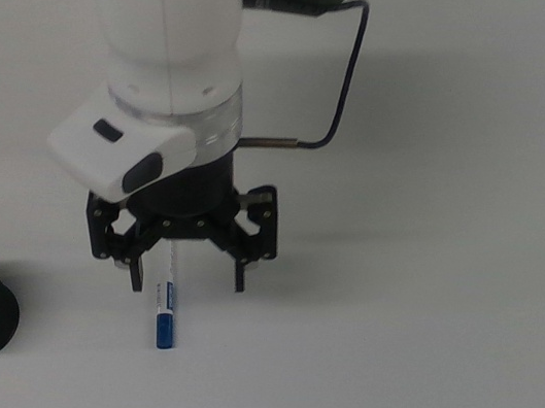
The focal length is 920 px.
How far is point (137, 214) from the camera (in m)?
0.682
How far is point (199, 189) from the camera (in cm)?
63.4
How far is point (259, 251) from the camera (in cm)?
72.1
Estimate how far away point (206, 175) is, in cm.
62.7
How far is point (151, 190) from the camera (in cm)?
63.2
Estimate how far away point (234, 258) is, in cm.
72.5
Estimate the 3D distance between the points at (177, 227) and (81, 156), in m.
0.136
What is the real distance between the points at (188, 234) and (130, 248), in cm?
4.7
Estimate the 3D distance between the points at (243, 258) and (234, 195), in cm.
5.8
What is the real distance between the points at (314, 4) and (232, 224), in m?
0.190
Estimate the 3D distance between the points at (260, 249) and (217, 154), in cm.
13.0
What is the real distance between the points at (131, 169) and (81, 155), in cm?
3.4
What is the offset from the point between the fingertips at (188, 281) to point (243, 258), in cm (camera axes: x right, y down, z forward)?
5.0, -2.1, -3.8
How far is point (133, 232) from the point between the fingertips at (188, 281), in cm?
6.8
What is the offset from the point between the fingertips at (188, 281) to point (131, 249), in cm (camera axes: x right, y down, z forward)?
-3.5, -2.8, -5.3
